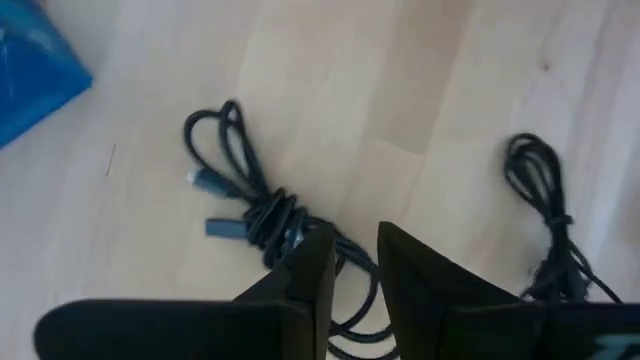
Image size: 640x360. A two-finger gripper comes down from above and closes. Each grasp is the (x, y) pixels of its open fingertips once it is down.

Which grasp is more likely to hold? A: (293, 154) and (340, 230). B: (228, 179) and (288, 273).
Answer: B

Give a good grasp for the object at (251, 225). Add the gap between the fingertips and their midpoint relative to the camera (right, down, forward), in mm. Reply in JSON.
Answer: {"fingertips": [[226, 178], [310, 258]], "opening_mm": 78, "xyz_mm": [-36, 24, 216]}

